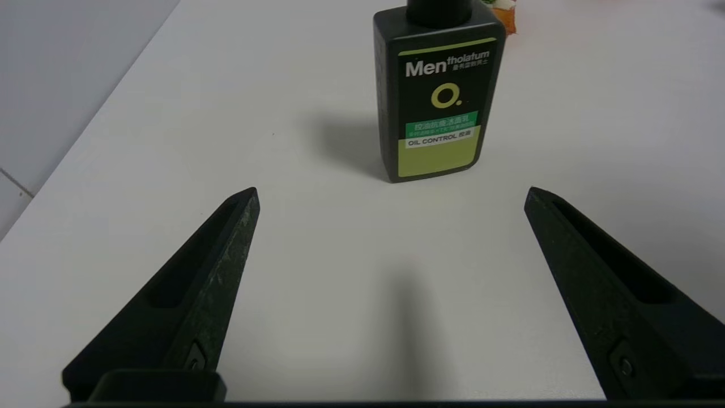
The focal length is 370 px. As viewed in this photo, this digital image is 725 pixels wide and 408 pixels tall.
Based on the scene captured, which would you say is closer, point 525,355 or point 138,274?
point 525,355

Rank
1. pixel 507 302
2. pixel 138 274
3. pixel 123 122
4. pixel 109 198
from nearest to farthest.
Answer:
pixel 507 302
pixel 138 274
pixel 109 198
pixel 123 122

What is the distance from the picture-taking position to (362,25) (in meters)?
0.410

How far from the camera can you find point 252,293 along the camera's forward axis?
8.24 inches

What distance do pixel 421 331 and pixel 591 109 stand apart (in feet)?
0.746

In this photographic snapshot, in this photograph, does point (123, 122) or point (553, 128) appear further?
point (123, 122)

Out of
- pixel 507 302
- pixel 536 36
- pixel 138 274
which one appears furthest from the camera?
pixel 536 36

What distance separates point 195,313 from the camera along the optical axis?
0.243ft

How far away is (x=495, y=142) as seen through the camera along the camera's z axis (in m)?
0.270

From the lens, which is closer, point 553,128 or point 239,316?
point 239,316

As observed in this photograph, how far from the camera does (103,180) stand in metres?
0.280

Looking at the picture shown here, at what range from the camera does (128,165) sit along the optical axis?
290 mm

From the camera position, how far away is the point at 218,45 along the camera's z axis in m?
0.408

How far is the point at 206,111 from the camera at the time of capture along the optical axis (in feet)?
1.077

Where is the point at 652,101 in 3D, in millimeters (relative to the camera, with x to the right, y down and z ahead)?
(231, -78, 284)

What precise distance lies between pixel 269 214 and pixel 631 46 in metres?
0.361

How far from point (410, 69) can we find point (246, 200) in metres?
0.115

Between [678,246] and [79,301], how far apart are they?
348 millimetres

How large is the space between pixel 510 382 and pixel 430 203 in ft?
0.364

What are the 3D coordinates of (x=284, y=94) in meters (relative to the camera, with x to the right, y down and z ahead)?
(-0.068, -0.097, 0.333)

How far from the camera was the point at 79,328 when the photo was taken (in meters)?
0.204

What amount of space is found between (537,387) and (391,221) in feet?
0.381

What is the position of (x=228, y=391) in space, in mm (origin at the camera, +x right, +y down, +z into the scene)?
(-63, 92, 177)
